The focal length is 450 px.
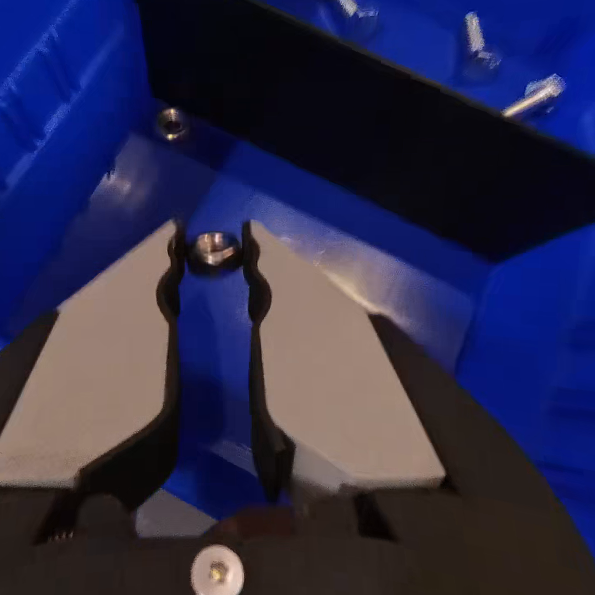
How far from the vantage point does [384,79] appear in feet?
0.502

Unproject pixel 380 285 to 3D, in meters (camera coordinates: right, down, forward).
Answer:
(0.034, -0.007, 0.215)

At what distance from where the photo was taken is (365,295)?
21.2 cm

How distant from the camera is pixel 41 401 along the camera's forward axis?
0.226ft

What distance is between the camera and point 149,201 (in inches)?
7.76

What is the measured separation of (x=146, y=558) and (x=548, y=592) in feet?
0.154

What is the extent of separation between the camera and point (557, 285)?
0.188m

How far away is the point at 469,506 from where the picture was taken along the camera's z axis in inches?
2.67

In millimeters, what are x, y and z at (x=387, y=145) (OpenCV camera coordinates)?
(33, -61, 183)

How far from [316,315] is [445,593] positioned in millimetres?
53

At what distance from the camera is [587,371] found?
0.522 feet

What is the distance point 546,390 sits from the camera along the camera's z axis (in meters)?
0.169

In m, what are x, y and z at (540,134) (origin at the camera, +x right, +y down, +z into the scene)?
(0.074, -0.053, 0.154)

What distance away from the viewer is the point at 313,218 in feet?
0.703
